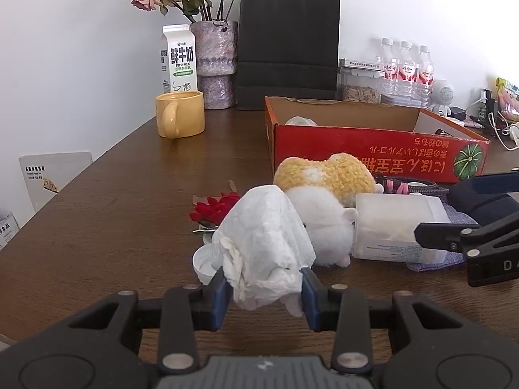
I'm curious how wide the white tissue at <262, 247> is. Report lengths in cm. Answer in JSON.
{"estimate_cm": 5.0}
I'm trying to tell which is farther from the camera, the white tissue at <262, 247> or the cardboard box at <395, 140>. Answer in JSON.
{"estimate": "cardboard box"}
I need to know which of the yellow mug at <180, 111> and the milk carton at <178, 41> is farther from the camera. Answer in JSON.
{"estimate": "milk carton"}
